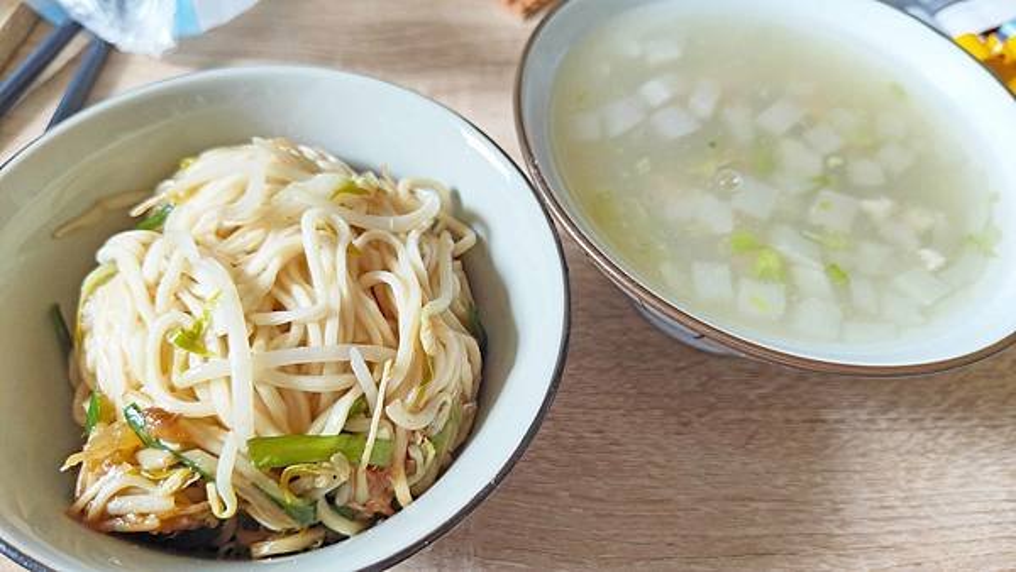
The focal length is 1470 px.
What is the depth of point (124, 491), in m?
0.35
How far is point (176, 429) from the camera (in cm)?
35.5
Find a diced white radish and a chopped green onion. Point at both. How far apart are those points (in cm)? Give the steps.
Diced white radish: at (920, 286), depth ~ 41.9 cm
Chopped green onion: at (314, 449), depth ~ 35.3 cm
Gap across the image ~ 16.9 cm
Depth gap = 41.9 - 35.3 = 6.6 cm
Distance = sqrt(gap across the image**2 + depth gap**2) = sqrt(16.9**2 + 6.6**2) = 18.1 cm
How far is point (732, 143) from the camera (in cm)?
45.1
